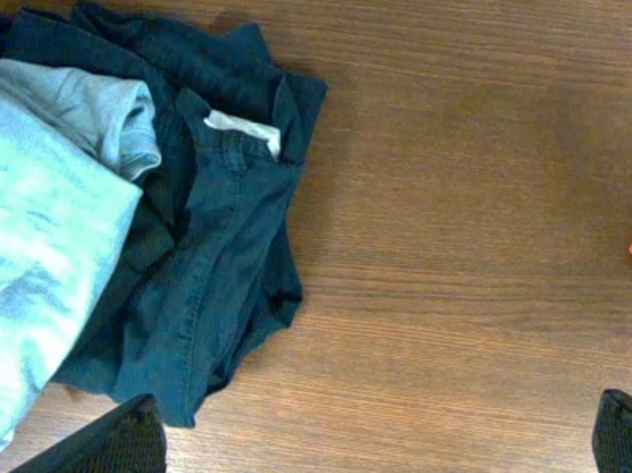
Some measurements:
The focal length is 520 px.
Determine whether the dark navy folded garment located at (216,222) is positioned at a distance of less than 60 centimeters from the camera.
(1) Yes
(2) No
1
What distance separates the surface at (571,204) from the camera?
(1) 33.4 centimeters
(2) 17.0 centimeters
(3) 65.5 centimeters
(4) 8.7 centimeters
1
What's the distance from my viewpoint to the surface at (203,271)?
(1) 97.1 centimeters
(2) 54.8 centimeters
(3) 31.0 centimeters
3
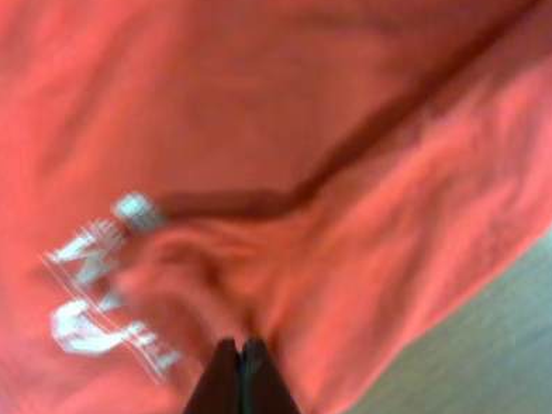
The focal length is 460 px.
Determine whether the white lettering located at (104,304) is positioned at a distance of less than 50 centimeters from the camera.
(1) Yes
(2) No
1
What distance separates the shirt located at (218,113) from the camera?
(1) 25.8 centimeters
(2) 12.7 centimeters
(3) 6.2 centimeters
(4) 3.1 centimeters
1
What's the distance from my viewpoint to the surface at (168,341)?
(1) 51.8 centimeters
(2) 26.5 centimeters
2
